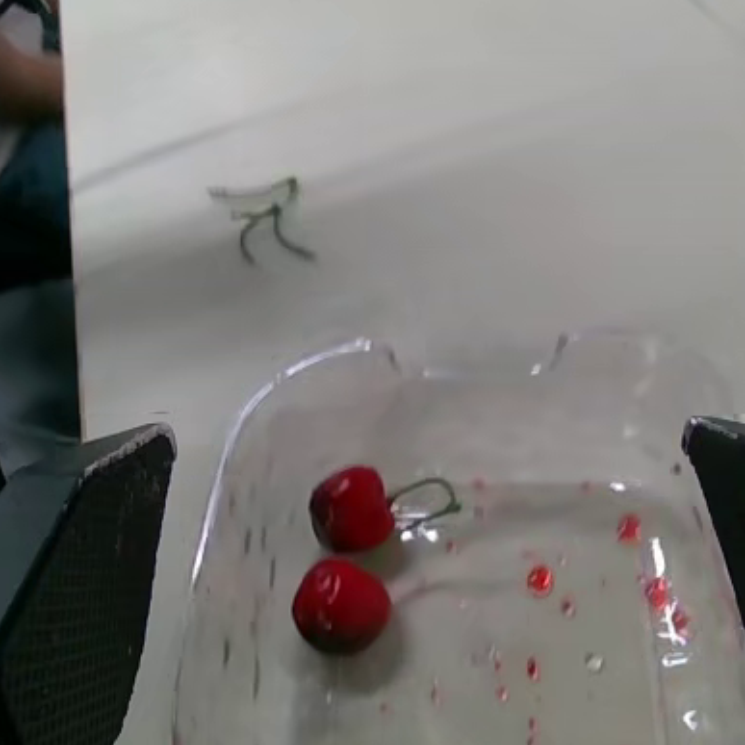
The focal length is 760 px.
Seen from the camera, the green stem at (434, 480) lies at a depth of 28.9cm.
The z-distance from the camera to the red cherry at (339, 609) is 24.6cm.
In reality, the red cherry at (339, 609) is 3.1cm wide.
